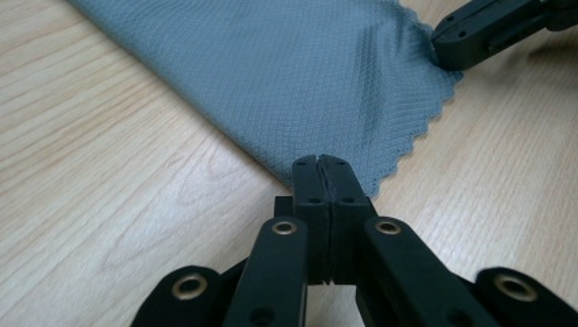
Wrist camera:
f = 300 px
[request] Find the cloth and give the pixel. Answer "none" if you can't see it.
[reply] (286, 68)
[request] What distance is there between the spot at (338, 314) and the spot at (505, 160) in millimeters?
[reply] 101
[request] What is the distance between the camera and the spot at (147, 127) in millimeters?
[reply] 123
